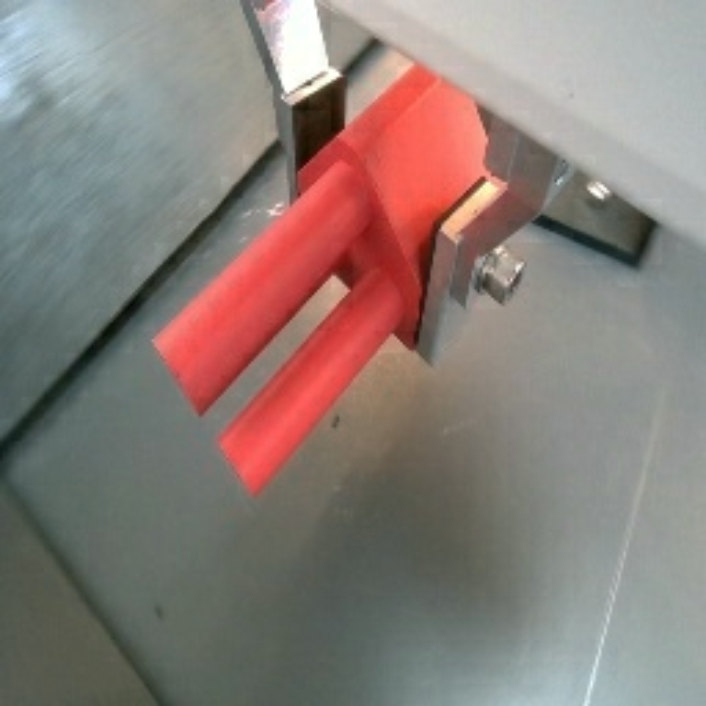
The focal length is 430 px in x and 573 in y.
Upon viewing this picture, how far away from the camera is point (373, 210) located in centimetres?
12.8

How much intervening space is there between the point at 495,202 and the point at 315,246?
49 mm

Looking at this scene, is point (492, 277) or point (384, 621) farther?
point (384, 621)

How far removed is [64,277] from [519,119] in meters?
0.23

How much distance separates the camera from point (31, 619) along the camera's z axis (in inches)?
6.01

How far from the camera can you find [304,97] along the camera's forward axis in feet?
0.47

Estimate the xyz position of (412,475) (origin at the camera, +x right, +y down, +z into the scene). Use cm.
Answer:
(2.9, 3.9, 18.7)

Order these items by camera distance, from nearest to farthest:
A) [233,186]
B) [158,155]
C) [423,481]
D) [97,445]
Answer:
[423,481], [97,445], [158,155], [233,186]

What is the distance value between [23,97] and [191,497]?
17.8 centimetres

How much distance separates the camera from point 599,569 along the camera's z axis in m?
0.16

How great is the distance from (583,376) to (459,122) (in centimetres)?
11.8

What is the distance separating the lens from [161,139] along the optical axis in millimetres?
254

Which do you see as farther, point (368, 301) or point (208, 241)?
point (208, 241)

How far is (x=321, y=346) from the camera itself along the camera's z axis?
13.1cm

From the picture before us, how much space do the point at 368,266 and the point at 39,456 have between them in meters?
0.18

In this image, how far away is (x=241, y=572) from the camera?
0.17m

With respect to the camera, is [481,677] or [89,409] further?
[89,409]

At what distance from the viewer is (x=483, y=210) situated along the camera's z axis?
111mm

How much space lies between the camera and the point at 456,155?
0.14 meters

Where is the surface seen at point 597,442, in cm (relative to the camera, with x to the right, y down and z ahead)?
(11.0, 2.8, 18.6)

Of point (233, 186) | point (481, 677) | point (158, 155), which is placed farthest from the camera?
point (233, 186)

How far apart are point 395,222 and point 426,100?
31mm

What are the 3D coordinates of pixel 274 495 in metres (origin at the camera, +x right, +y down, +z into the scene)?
(-0.031, 0.046, 0.189)
